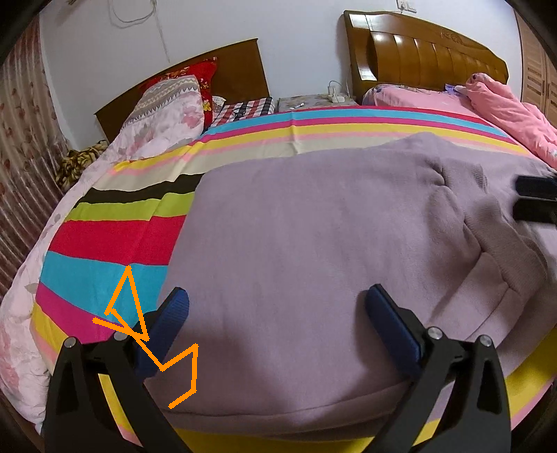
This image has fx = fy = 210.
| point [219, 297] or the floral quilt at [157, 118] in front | Point [219, 297]. |
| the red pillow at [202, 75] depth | 101.8 cm. |
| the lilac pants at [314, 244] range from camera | 11.8 cm. |
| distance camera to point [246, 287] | 10.6 cm. |
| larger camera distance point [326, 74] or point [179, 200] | Point [326, 74]. |
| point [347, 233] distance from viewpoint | 11.9 cm. |
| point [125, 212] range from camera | 24.2 cm. |
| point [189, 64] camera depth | 107.2 cm. |
